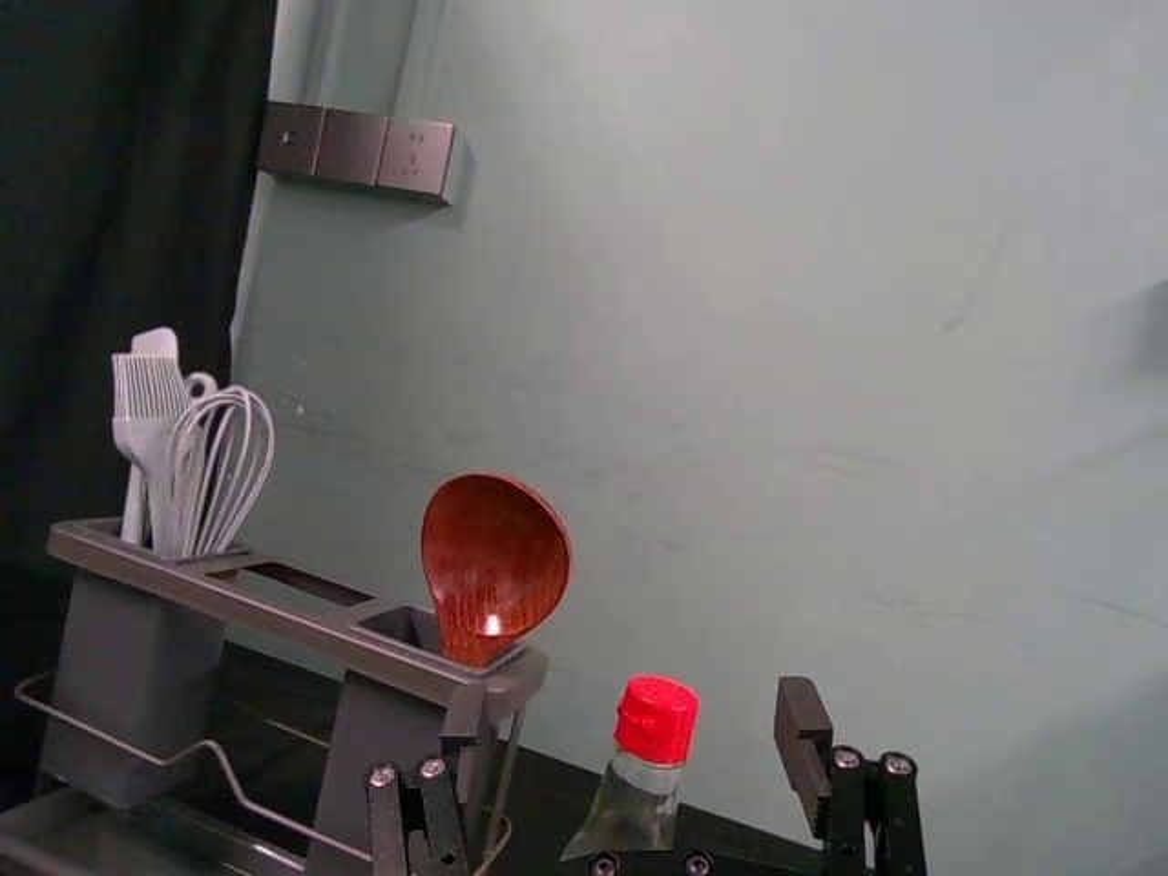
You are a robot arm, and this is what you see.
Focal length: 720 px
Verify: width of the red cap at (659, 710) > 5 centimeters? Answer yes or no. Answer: No
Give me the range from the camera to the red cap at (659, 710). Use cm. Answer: 26 centimeters
